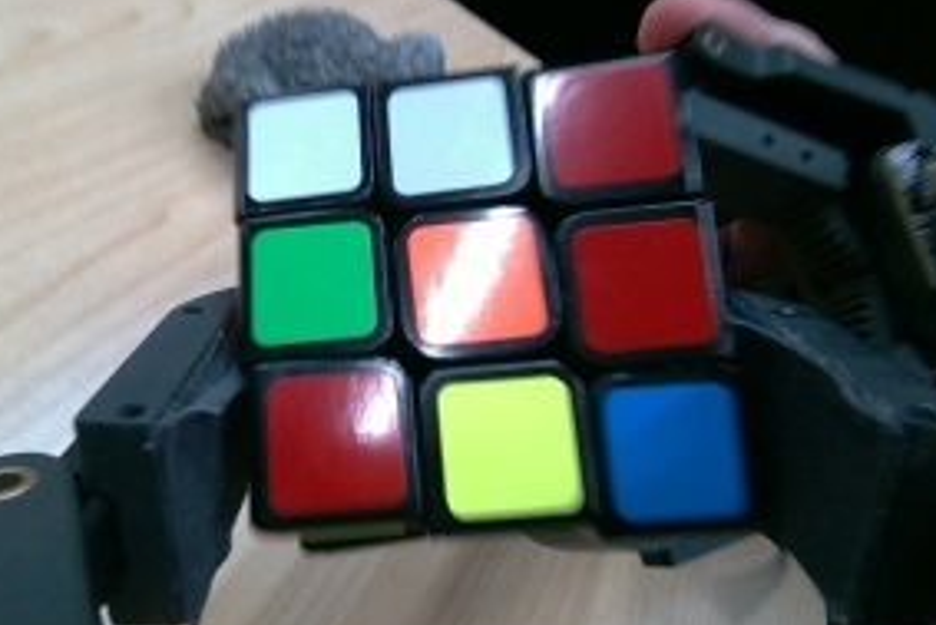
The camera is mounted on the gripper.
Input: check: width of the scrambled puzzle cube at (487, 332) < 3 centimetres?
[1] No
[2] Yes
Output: 1
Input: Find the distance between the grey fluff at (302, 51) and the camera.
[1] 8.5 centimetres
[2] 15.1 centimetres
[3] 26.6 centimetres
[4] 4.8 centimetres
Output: 3
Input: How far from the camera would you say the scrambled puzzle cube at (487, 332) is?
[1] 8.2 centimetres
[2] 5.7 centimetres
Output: 1
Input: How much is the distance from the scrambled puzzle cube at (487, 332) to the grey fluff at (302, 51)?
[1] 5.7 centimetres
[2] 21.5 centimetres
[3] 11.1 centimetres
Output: 2
